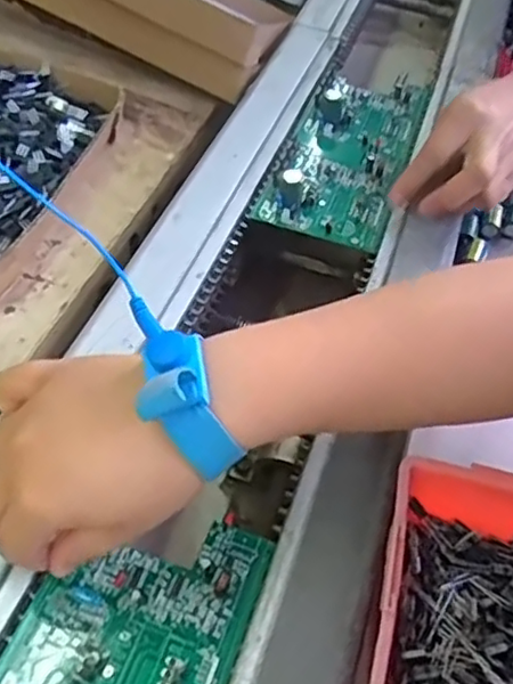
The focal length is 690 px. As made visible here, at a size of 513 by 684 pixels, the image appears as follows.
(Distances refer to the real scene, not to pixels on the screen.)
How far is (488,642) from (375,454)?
0.104 metres

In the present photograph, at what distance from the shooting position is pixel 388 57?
87.5cm

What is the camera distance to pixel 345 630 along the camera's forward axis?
322 millimetres

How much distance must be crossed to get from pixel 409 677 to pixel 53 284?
12.20 inches

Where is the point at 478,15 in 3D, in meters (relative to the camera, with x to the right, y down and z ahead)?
(0.234, -0.345, 0.680)

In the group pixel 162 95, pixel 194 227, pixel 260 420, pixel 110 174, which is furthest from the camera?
pixel 162 95

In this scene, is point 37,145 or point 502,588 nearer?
point 502,588

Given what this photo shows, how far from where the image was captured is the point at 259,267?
0.583 m

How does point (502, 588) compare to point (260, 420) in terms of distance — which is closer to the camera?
point (260, 420)

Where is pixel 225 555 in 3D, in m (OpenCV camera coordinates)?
(-0.014, 0.103, 0.352)

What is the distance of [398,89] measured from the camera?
597 millimetres

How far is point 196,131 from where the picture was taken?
584 mm

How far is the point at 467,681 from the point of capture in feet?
1.098

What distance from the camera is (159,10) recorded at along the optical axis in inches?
21.82

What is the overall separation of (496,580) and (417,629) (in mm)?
54

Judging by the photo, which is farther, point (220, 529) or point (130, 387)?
point (220, 529)

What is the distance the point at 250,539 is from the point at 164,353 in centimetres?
12.5

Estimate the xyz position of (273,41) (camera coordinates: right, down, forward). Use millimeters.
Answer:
(15, -283, 620)

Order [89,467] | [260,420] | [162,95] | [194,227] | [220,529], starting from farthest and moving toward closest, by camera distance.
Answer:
[162,95] → [194,227] → [220,529] → [260,420] → [89,467]

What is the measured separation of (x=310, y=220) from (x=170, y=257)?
109 mm

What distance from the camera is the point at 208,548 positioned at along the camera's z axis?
35.3 cm

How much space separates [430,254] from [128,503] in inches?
10.80

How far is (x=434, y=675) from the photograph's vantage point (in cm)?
33.2
